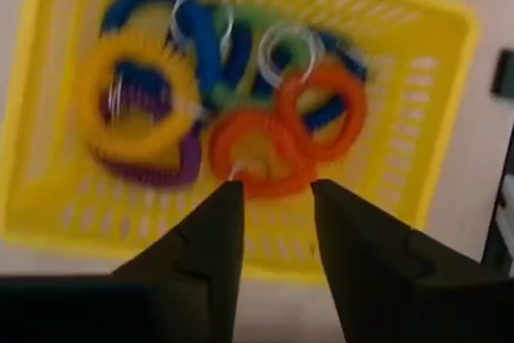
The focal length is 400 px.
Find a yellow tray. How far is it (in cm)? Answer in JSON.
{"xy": [65, 88], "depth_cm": 17.3}
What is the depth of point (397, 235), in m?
0.072
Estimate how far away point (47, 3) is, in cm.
12.5
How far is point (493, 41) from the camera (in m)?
0.210
